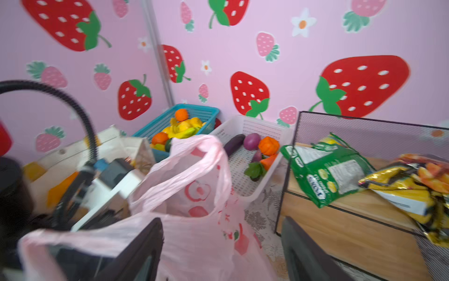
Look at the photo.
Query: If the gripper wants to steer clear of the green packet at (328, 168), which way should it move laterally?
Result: Left
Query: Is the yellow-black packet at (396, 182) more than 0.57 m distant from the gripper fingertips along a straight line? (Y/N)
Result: N
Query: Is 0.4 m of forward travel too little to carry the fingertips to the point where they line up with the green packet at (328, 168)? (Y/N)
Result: N
